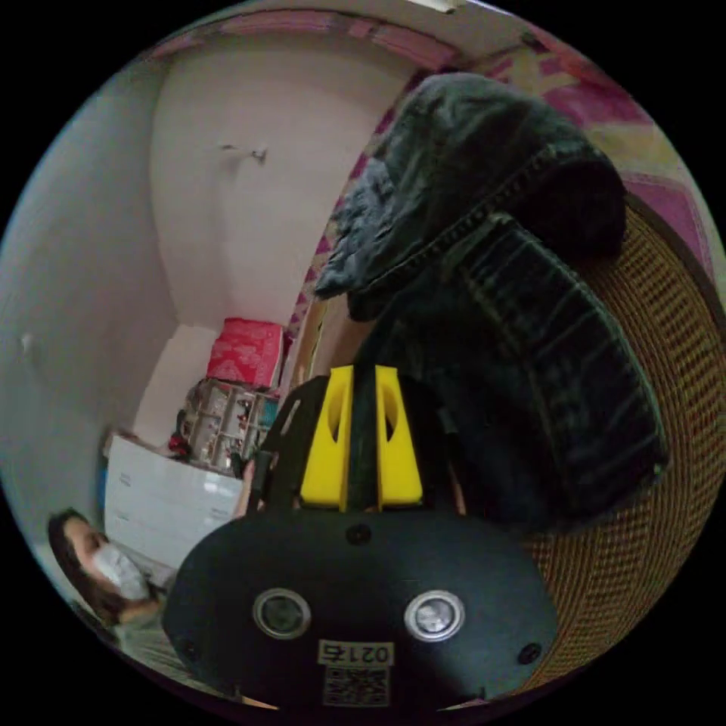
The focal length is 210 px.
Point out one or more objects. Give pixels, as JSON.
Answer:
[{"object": "mask", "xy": [125, 574]}, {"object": "white cabinet", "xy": [159, 499]}, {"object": "mat", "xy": [666, 469]}, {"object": "dark jeans", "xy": [538, 378]}]

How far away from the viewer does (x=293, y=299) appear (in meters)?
2.772

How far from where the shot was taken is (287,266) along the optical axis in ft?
7.524

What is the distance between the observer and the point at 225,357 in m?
2.941

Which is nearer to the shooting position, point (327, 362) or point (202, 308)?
point (327, 362)

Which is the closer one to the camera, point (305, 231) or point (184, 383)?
point (305, 231)

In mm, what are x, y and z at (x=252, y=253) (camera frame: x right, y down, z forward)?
(-1340, -1353, 2106)

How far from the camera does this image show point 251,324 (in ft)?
10.377

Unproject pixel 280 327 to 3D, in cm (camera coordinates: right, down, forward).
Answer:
(-138.9, -67.7, 326.8)

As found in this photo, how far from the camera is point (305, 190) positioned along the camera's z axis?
1.497 metres

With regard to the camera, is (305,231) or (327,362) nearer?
(327,362)

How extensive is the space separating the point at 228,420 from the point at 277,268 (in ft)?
7.964

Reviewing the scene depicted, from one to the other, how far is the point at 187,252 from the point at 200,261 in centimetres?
22.3

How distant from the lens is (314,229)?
1866mm

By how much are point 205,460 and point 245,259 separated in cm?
296.7

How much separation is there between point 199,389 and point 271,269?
87.64 inches

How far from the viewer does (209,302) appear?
2.796 metres

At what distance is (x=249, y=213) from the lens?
164.7 cm
